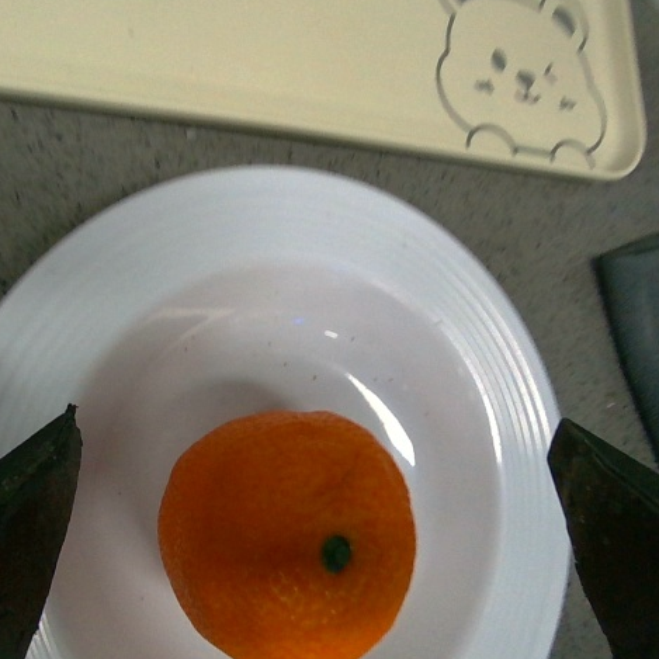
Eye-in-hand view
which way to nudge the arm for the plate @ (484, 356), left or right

right

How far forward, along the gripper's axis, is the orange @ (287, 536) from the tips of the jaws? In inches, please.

0.4 inches

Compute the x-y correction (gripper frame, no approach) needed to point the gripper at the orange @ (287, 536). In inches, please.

left by 0.1 inches; down by 1.5 inches

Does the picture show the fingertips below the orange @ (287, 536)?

no

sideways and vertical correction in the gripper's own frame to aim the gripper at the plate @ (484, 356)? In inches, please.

right by 2.9 inches; down by 1.7 inches

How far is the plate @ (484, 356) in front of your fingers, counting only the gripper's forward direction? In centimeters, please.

9.6 centimeters

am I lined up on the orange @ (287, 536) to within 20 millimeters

no

